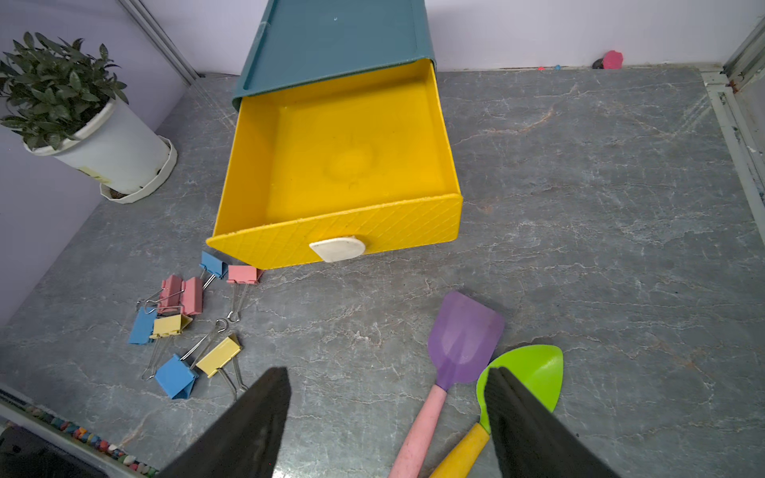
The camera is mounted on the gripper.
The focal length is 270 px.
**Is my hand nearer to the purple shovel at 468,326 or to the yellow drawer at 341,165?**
yellow drawer

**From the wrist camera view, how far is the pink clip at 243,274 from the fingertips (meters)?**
0.377

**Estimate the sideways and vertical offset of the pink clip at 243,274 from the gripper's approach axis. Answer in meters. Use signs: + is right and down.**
[-0.216, 0.146]

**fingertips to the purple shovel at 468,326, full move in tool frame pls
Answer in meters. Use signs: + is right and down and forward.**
[0.099, 0.147, 0.177]

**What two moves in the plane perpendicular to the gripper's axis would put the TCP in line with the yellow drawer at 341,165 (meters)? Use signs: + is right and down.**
[-0.045, -0.024]

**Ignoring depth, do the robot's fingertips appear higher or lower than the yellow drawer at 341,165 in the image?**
lower

